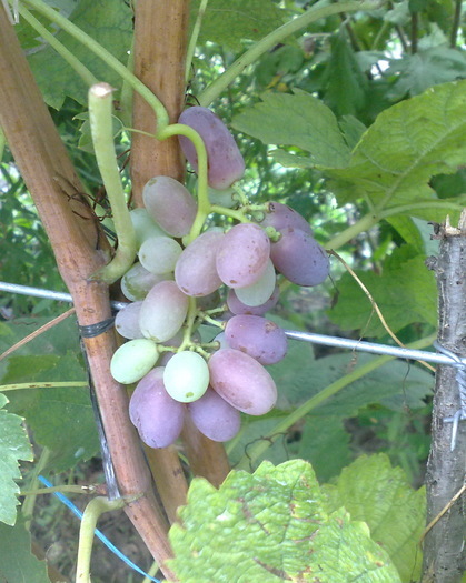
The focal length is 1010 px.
Estimate the green grape near 186,377's real width, not how big it looks in the image. Give it in millimeters. A rough figure will do. Answer: 16 millimetres
Guess the length of the leaf stem near 111,181. Give it in millimeters. A rough figure will do. Answer: 62 millimetres
Width across the grape near 215,147, please. Give it in millimeters. A rough figure will do. Answer: 18 millimetres
What gripper opening do I need for the grape bunch in millimeters? A rough figure will do. Answer: 70 millimetres
What is the real-world size of the grape near 215,147 at its longest in millimeters? A rough figure will do. Answer: 31 millimetres
I want to know how far the blue plastic tie is from the camera. Give it in millimeters. A rough figure will do. Answer: 405 millimetres
